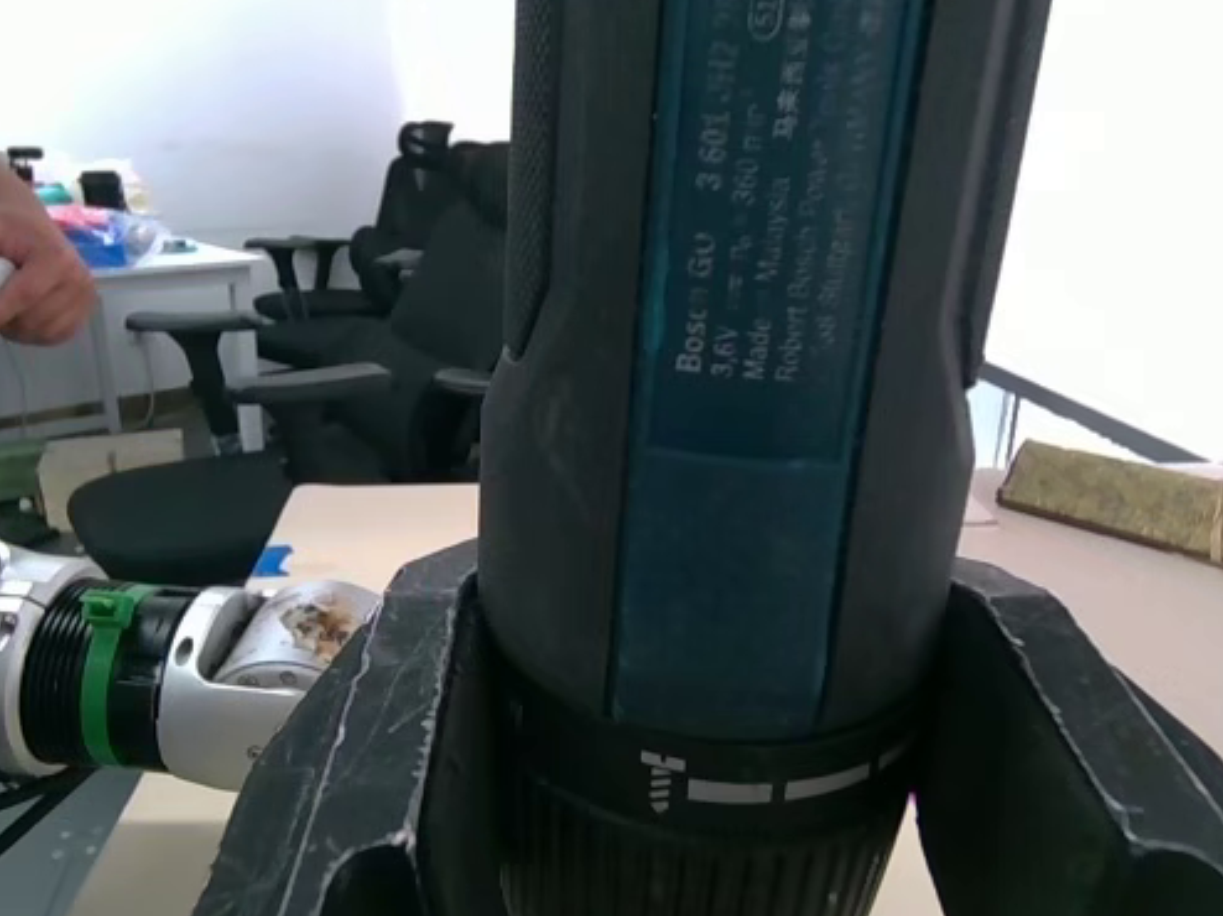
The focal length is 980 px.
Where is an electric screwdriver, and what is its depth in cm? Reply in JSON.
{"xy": [773, 73], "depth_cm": 5.7}
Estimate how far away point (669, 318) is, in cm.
6.1
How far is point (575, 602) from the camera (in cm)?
6.8
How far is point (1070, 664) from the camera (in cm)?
6.9
